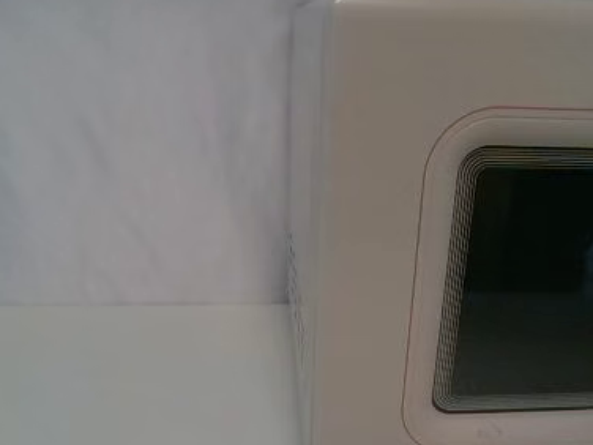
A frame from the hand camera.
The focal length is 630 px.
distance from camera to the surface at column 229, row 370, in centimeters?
45.0
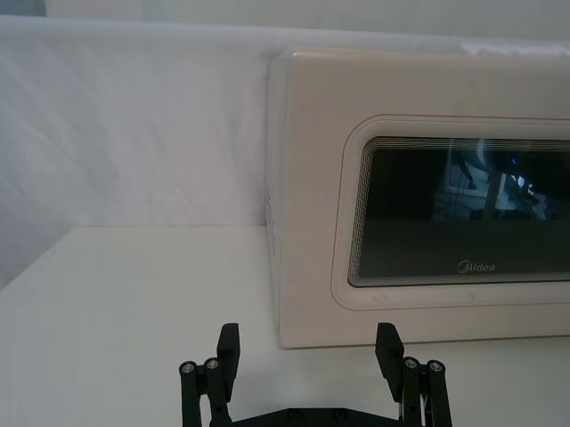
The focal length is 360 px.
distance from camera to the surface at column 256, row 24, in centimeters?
52.6
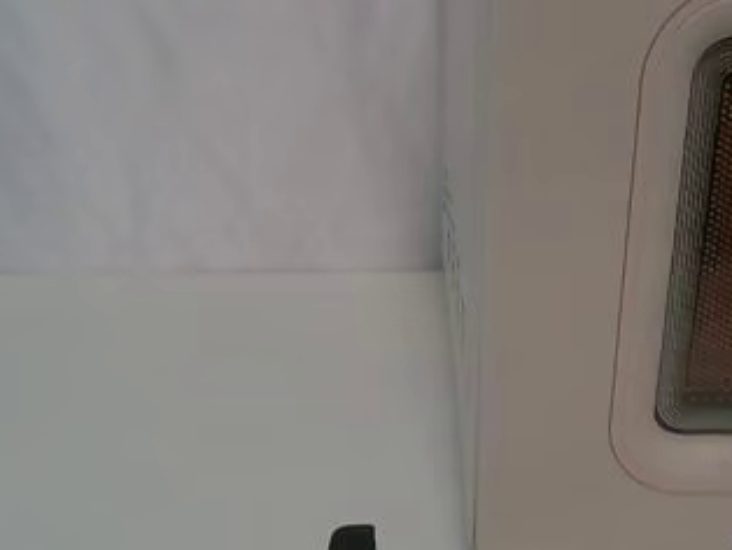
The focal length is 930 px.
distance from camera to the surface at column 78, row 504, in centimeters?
37.3
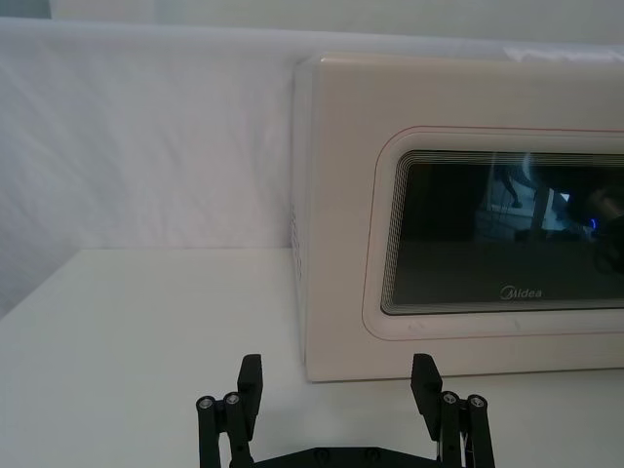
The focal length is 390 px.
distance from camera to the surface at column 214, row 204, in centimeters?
54.0
